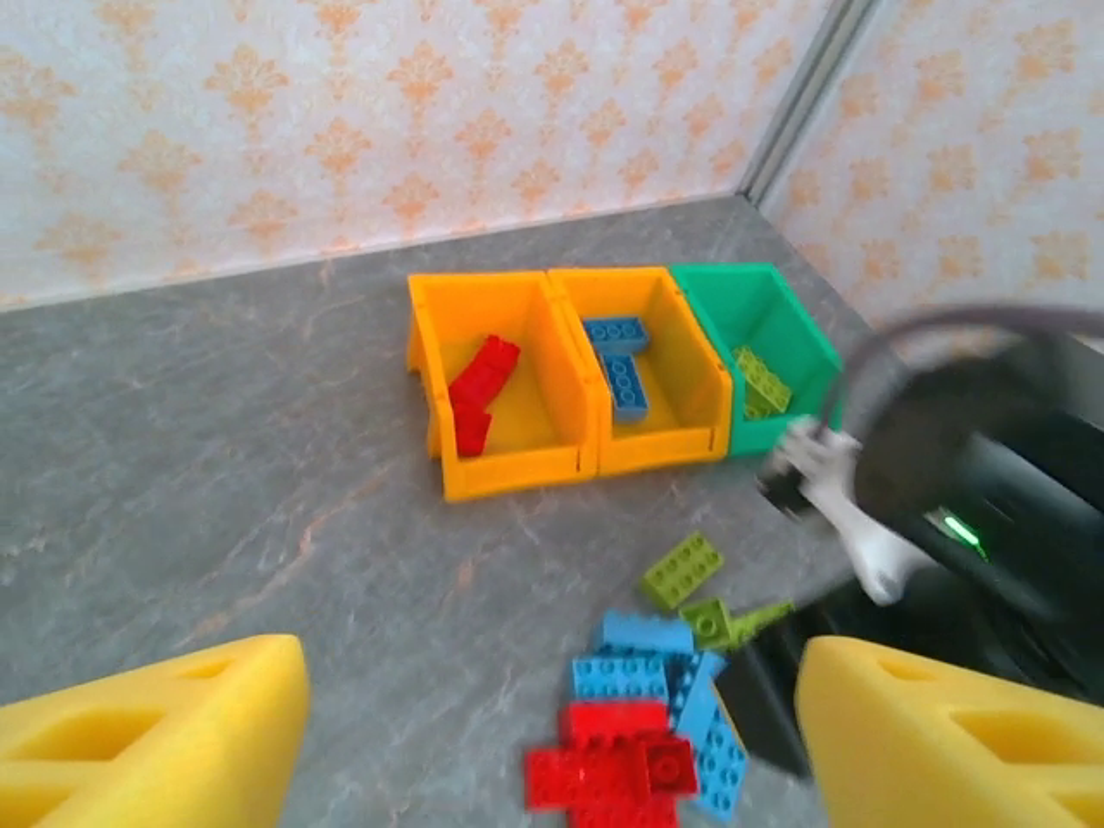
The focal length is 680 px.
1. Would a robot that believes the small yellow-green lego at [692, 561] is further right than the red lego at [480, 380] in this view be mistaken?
no
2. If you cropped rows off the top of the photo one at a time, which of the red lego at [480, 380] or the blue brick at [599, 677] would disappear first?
the red lego
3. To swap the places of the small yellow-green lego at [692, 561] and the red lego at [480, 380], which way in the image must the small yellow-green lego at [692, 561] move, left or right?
left
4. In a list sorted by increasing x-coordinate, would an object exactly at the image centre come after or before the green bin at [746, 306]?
before
